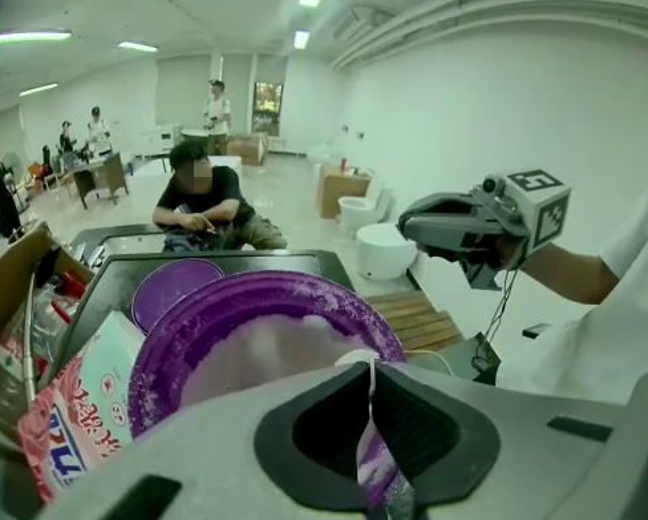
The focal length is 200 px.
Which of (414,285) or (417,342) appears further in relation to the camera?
(414,285)

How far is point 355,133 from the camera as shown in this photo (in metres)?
3.568

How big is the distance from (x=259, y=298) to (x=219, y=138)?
4.427m

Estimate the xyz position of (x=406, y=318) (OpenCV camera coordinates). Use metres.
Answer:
(0.656, 0.476, 1.480)

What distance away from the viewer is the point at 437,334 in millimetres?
1362

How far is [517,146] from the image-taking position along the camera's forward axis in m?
0.869

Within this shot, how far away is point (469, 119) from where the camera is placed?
1.221 metres

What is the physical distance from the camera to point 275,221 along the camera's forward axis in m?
2.728

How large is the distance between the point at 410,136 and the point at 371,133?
1185mm

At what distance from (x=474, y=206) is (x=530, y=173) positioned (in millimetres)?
91

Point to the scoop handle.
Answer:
(372,378)

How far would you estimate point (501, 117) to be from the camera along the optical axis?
0.937m

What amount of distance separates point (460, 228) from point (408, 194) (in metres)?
2.242

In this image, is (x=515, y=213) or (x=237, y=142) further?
(x=237, y=142)

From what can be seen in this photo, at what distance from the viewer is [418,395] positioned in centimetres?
6.2

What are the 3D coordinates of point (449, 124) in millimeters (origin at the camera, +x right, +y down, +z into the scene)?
(1123, -1305, 1444)

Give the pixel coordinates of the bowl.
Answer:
(250, 345)

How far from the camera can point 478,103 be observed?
3.593 feet
